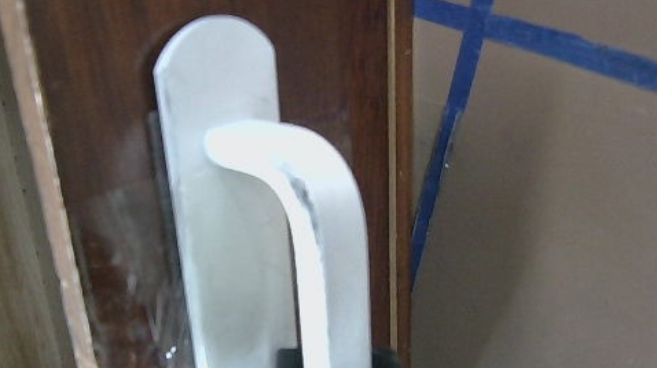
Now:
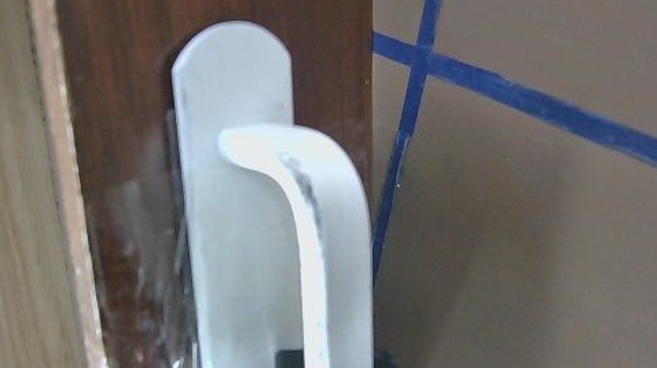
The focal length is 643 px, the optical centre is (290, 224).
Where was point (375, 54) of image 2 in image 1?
[417, 18]
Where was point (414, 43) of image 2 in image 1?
[467, 3]
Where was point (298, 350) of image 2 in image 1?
moved
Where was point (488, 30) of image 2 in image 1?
out of view
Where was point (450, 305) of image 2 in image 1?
[512, 294]
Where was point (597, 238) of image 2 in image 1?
out of view
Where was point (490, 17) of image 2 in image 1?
out of view
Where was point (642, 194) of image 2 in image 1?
out of view
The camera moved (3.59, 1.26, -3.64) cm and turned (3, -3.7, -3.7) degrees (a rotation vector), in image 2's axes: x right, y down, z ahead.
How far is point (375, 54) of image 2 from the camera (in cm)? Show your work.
Match in image 1: (417, 18)
Lens distortion: small
With the camera's turn undone = (417, 18) rotated by (-3, 3.7, 3.7) degrees = (471, 62)
Shift in x = 471 - 375 = 96 px
Pixels from centre = 471 - 290 = 181 px
Depth = (focal length * move right - pixels from centre * move ahead) / shift = (643 * 3.59 - 181 * (-3.64)) / 96 = (2308.37 - (-658.84)) / 96 = 2967.21 / 96 = 30.9 cm
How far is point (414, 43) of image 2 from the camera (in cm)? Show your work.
Match in image 1: (467, 3)
Lens distortion: small
With the camera's turn undone = (467, 3) rotated by (-3, 3.7, 3.7) degrees = (522, 49)
Shift in x = 522 - 414 = 108 px
Pixels from centre = 522 - 290 = 232 px
Depth = (focal length * move right - pixels from centre * move ahead) / shift = (643 * 3.59 - 232 * (-3.64)) / 108 = (2308.37 - (-844.48)) / 108 = 3152.85 / 108 = 29.2 cm
